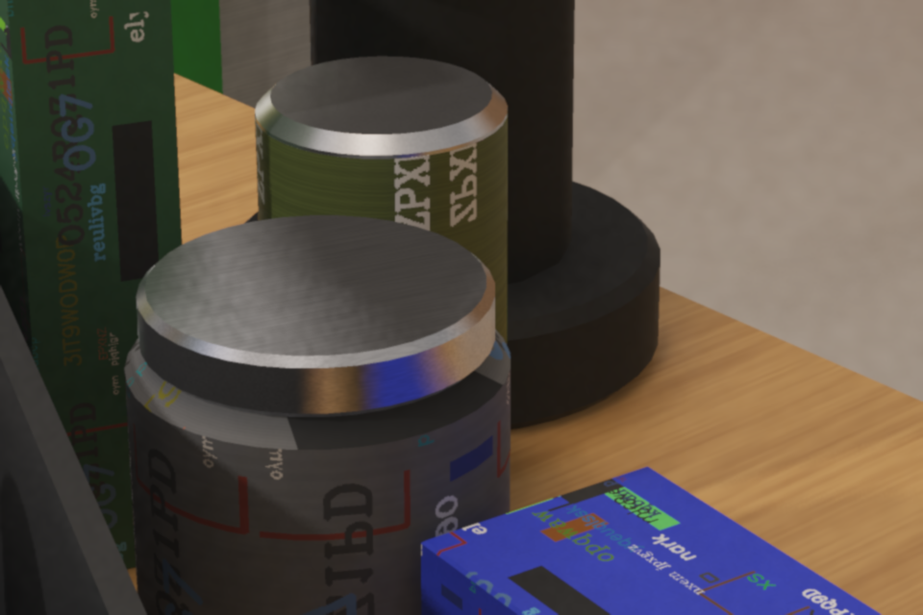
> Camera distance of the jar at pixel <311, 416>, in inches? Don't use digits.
Twenty-five inches.
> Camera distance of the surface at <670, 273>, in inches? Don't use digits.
One hundred eight inches.
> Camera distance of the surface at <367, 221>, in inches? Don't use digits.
Twenty-seven inches.
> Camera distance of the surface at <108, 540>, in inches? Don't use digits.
Twenty-two inches.
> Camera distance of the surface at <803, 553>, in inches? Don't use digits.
Thirty-one inches.
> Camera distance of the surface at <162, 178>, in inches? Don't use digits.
Twenty-nine inches.
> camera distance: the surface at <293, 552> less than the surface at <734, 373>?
Yes.
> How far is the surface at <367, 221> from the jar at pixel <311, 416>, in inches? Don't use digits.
Three inches.
